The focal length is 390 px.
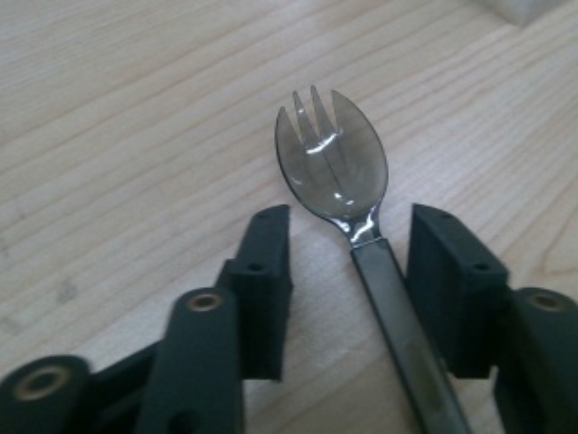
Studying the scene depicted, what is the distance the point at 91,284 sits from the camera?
4.57 inches

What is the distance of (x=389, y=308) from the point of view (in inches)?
3.90

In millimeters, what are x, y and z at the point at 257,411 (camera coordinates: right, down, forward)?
(-8, 50, 100)

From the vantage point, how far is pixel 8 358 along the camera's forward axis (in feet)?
0.359

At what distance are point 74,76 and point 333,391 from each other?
0.140 meters

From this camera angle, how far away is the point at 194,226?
121 millimetres

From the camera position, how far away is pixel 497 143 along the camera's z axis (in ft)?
0.417

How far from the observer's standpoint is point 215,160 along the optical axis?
13.0 cm

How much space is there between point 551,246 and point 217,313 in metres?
0.102

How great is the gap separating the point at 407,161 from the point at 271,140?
0.045 m

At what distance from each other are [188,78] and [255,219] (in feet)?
0.256

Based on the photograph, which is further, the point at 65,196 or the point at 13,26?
the point at 13,26

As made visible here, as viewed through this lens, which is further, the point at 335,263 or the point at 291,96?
the point at 291,96

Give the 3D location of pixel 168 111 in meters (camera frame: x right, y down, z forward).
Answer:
(-0.042, -0.037, 0.139)

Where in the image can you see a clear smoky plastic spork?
(333, 158)

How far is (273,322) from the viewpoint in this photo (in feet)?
0.247

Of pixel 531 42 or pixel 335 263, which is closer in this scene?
pixel 335 263

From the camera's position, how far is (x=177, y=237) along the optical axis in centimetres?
12.0
